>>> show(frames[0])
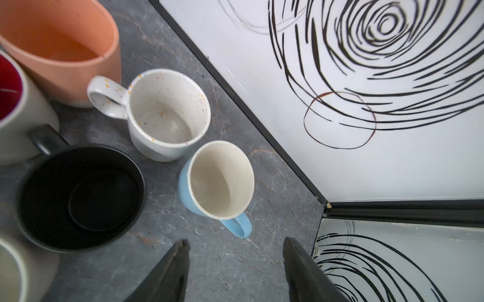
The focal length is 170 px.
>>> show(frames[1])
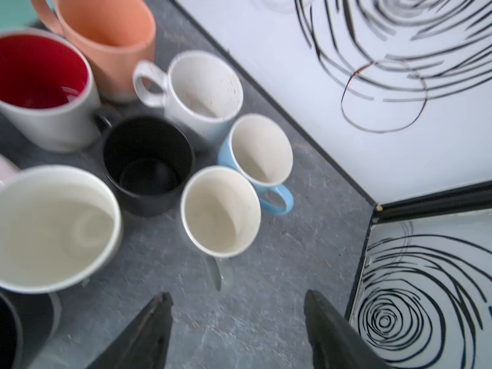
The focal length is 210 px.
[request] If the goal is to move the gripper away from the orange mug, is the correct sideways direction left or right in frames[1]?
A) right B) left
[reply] A
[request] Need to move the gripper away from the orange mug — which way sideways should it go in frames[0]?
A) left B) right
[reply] B
